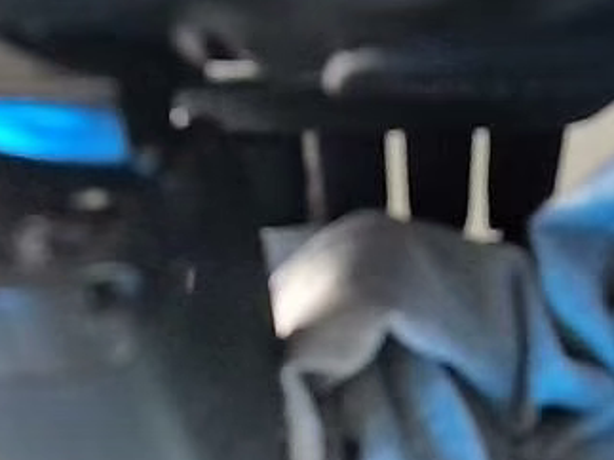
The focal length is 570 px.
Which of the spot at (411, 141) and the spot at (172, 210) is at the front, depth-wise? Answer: the spot at (172, 210)
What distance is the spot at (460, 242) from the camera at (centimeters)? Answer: ~9 cm
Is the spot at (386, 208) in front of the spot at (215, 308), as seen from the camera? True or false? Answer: false
